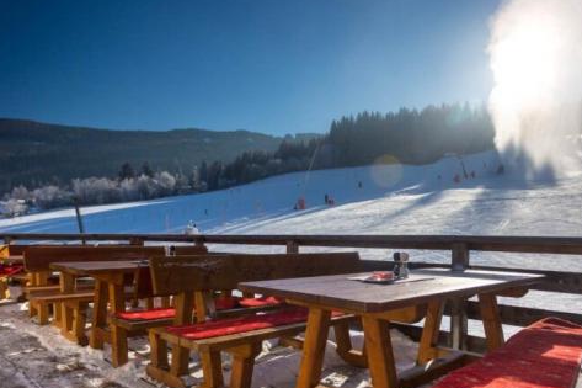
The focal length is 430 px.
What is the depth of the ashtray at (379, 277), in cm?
251.6
